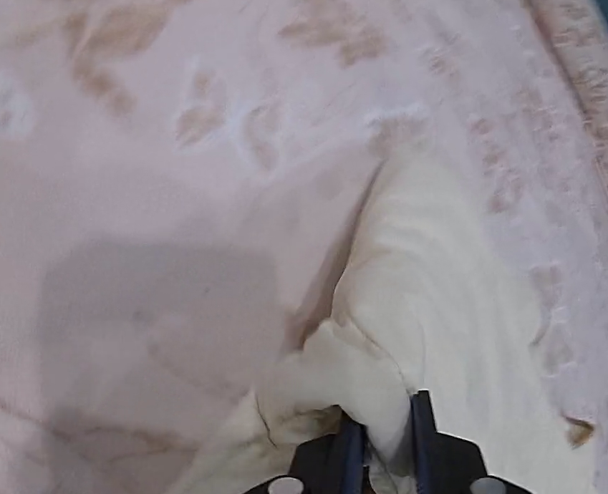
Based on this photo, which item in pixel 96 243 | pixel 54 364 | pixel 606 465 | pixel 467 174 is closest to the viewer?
pixel 54 364

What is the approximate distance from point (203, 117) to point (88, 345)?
0.351ft

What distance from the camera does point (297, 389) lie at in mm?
137

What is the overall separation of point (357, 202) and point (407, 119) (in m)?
0.104

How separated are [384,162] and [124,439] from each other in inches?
8.53

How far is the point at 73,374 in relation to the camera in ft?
0.417

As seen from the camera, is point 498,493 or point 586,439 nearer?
point 498,493

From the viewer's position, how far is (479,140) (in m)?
0.397

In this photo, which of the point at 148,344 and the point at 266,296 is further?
the point at 266,296

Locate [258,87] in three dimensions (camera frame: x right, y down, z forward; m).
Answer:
(-0.025, -0.081, 0.214)

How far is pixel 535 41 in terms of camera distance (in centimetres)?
79.7

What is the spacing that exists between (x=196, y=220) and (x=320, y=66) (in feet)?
0.444

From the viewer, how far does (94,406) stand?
128 mm

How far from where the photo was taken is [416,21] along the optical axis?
0.369 meters

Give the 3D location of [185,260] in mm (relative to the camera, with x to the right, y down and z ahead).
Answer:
(-46, 5, 167)

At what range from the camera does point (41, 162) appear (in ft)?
0.442

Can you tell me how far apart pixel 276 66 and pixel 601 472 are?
66.4 centimetres

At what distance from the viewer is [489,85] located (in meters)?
0.467

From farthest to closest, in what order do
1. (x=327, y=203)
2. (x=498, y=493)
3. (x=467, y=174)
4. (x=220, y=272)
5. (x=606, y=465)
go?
(x=606, y=465) > (x=467, y=174) > (x=327, y=203) > (x=220, y=272) > (x=498, y=493)

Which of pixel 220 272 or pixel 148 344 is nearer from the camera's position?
pixel 148 344

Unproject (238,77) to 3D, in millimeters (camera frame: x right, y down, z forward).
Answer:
(-35, -83, 206)

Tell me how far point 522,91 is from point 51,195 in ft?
2.113

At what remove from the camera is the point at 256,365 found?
177 millimetres
